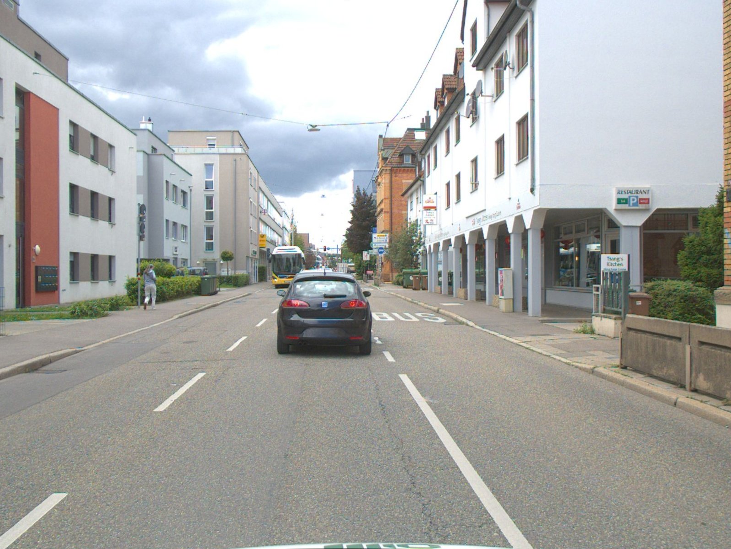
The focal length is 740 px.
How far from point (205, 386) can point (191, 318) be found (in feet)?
49.4

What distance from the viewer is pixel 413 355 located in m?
13.2

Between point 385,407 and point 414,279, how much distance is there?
46072 mm

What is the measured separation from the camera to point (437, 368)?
1161 cm

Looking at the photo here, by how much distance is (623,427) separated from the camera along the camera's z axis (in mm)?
7435

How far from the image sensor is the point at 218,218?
69.1m

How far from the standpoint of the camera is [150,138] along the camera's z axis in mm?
55443

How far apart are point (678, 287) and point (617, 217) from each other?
5.93m

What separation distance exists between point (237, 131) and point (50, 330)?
5498 cm

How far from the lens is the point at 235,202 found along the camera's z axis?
2724 inches

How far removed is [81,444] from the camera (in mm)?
6590

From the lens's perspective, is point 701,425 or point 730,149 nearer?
point 701,425

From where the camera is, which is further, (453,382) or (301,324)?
(301,324)

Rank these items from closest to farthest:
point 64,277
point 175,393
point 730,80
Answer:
1. point 175,393
2. point 730,80
3. point 64,277

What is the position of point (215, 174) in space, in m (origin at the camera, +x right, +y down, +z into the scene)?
(-14.15, -8.92, 69.06)

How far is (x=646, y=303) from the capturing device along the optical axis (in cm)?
1606

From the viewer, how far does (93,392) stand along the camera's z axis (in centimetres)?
948

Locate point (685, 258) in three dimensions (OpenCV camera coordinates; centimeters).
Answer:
(761, -36, 1778)

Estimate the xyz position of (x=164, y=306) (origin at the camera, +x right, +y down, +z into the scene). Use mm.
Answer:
(-7740, 1183, 28169)

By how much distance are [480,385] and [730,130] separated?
5.59m

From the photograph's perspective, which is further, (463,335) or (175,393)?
(463,335)

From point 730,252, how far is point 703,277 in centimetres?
637

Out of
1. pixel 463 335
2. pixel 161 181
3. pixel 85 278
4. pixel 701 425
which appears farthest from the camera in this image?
pixel 161 181
